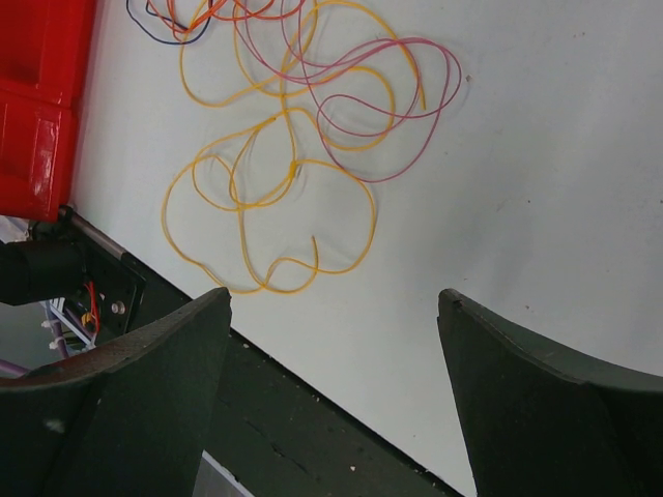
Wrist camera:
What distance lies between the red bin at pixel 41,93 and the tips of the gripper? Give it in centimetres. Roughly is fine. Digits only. 40
